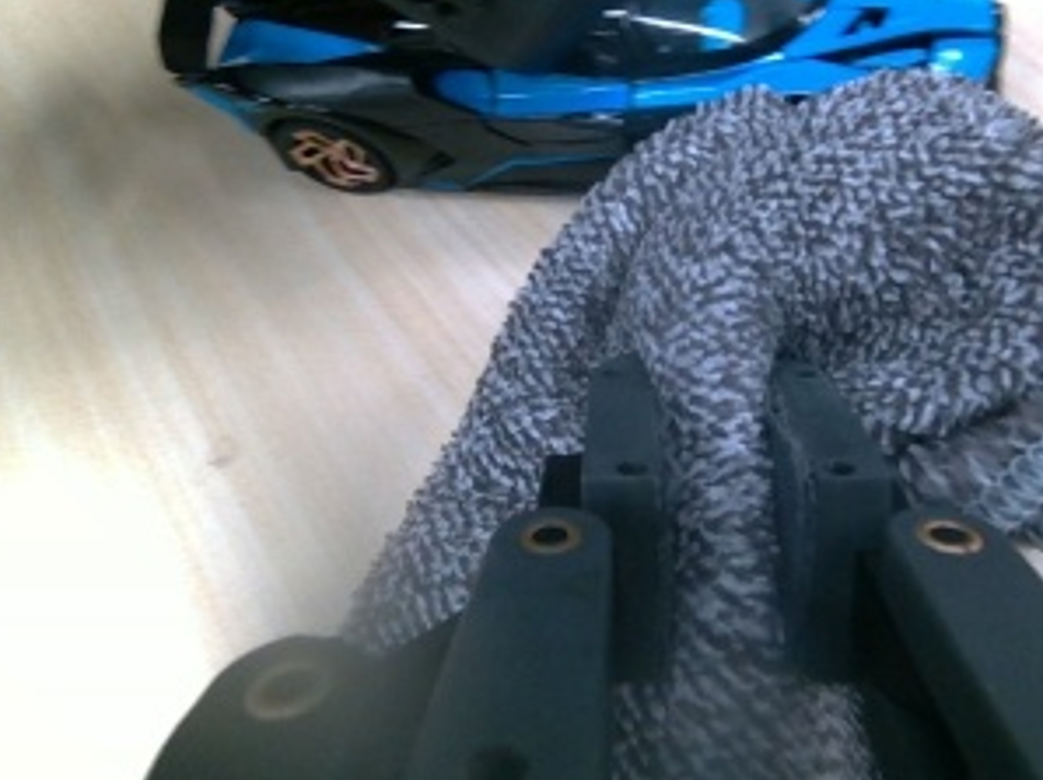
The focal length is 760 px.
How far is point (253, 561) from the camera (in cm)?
12.9
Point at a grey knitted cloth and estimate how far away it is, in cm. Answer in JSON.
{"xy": [869, 232], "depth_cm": 8.4}
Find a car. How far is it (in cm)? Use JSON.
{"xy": [376, 103], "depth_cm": 13.1}
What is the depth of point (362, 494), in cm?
13.1
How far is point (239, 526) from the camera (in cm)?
13.2
